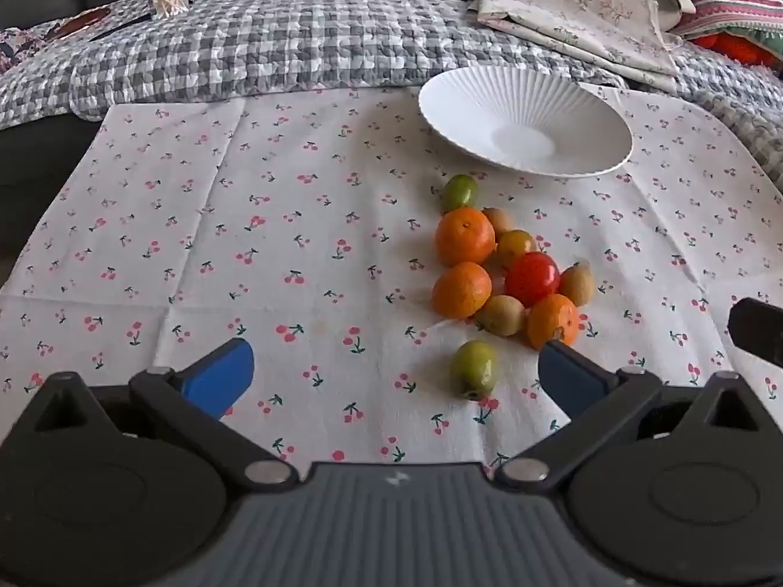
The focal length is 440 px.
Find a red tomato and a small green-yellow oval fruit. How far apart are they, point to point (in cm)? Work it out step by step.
Red tomato: pixel (534, 273), depth ≈ 27.2 cm
Small green-yellow oval fruit: pixel (501, 316), depth ≈ 26.0 cm
Difference in the image plane ≈ 3.5 cm
Depth difference = 27.2 - 26.0 = 1.2 cm
Straight-line distance = √(difference in the image plane² + depth difference²) = √(3.5² + 1.2²) = 3.7 cm
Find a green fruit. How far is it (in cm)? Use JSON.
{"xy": [475, 360], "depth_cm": 23.5}
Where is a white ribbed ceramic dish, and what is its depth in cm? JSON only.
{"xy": [530, 122], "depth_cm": 44.6}
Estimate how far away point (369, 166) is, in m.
0.39
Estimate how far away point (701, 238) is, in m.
0.34
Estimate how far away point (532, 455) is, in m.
0.06
